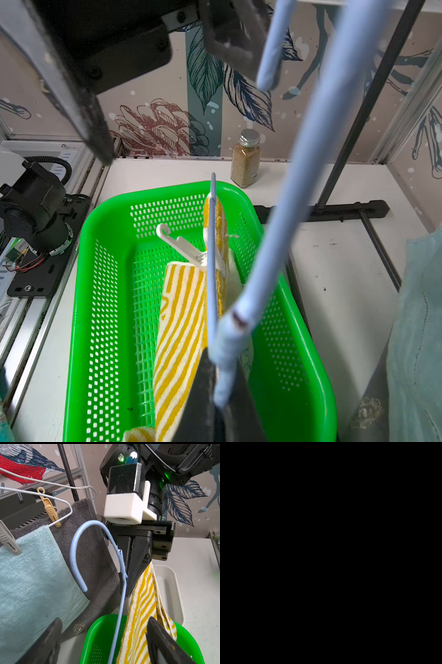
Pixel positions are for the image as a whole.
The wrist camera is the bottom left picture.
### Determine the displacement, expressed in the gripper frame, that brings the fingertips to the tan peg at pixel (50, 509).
left: 100 millimeters / up: 49 millimeters / forward: 181 millimeters

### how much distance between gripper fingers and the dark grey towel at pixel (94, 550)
239 millimeters

